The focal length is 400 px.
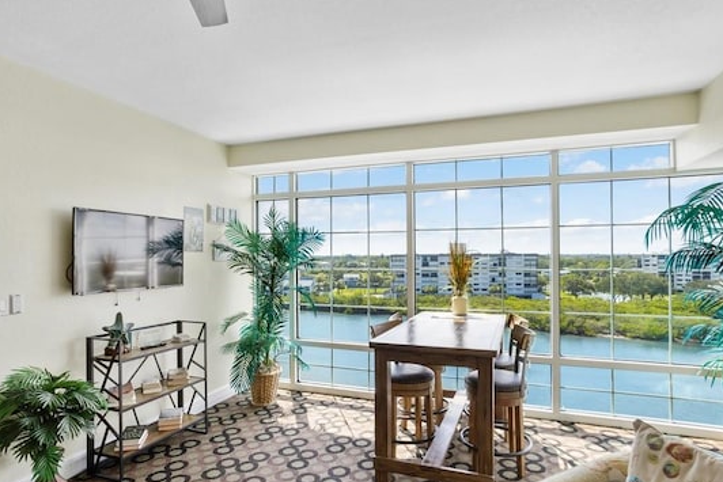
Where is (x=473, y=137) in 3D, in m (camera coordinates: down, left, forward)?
(-0.93, -1.01, 3.73)

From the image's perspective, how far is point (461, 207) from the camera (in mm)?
4175

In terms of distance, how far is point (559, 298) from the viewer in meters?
3.83

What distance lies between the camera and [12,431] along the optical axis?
218 centimetres

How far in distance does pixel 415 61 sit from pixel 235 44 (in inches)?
43.8

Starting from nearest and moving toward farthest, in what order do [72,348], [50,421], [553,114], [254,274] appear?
1. [50,421]
2. [72,348]
3. [553,114]
4. [254,274]

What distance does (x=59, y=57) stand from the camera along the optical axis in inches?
101

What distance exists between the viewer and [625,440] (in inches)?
129

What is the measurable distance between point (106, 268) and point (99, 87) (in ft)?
4.36

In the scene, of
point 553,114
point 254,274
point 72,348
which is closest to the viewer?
point 72,348

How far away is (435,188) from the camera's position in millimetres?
4228

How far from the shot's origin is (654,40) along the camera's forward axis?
2423 mm

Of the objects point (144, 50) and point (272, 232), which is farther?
point (272, 232)

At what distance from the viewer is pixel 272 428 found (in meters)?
3.50

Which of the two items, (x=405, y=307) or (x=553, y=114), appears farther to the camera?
(x=405, y=307)

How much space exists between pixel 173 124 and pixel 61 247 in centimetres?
154

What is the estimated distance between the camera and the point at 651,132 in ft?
11.0

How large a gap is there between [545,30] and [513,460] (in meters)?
2.85

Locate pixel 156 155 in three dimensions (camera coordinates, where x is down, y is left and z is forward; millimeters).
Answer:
(-758, 1827, 3624)

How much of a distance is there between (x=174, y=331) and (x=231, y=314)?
82 centimetres

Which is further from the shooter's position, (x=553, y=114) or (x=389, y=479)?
(x=553, y=114)

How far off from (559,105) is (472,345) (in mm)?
2250

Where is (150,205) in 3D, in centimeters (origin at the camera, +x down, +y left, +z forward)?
(-30, 185, 353)
